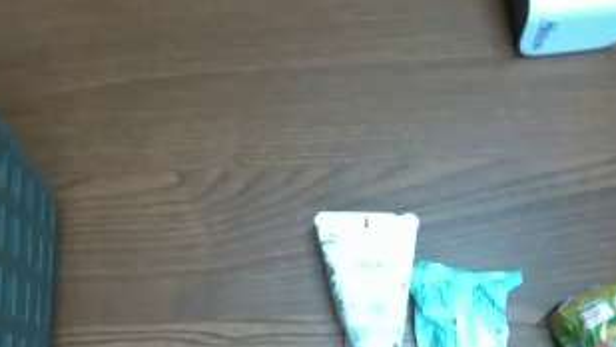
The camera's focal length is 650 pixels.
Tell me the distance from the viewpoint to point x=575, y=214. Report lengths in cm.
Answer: About 50.6 cm.
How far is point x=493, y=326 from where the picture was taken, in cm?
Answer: About 44.6 cm.
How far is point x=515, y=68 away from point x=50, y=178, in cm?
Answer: About 39.5 cm.
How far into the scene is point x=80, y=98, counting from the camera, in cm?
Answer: About 55.5 cm.
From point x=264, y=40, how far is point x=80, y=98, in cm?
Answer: About 16.4 cm.
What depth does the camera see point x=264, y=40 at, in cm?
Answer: About 56.8 cm.
